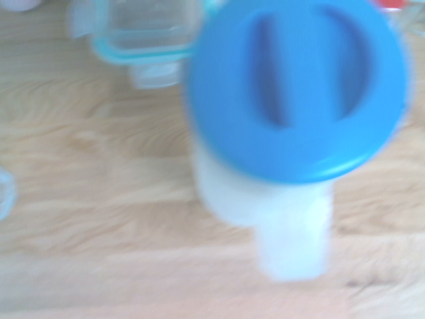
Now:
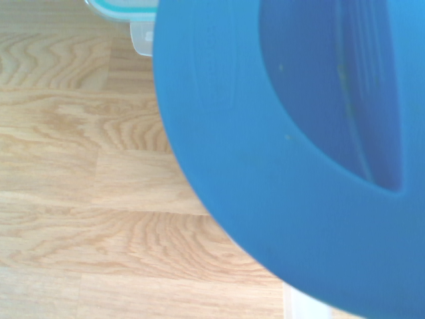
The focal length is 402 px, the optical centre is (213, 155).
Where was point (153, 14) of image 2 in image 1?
[143, 58]
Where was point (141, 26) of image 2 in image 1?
[138, 67]
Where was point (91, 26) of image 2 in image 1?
[94, 70]
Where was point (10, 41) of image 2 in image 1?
[32, 87]
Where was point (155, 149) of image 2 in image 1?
[152, 156]
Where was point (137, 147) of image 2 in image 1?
[138, 156]
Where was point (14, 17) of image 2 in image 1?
[33, 69]
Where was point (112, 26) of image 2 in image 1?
[110, 69]
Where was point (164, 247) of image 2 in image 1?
[165, 228]
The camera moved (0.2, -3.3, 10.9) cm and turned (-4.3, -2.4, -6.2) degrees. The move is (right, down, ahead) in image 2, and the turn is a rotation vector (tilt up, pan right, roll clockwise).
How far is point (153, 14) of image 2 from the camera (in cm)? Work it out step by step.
Same point in image 1: (143, 58)
Lens distortion: small
Corrected for the turn = (143, 58) rotated by (4.3, 2.4, 6.2) degrees = (172, 20)
Disparity in x = 172 - 153 = 19 px
Pixels from centre = 172 - 213 = -41 px
Depth = (focal length * move right - pixels from centre * move ahead) / disparity = (402 * 0.2 - (-41) * 10.9) / 19 = (80.4 - (-446.9)) / 19 = 527.3 / 19 = 27.8 cm
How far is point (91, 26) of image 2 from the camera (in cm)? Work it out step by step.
Same point in image 1: (94, 70)
Lens distortion: small
Corrected for the turn = (94, 70) rotated by (4.3, 2.4, 6.2) degrees = (121, 27)
Disparity in x = 121 - 91 = 30 px
Pixels from centre = 121 - 213 = -92 px
Depth = (focal length * move right - pixels from centre * move ahead) / disparity = (402 * 0.2 - (-92) * 10.9) / 30 = (80.4 - (-1002.8)) / 30 = 1083.2 / 30 = 36.1 cm
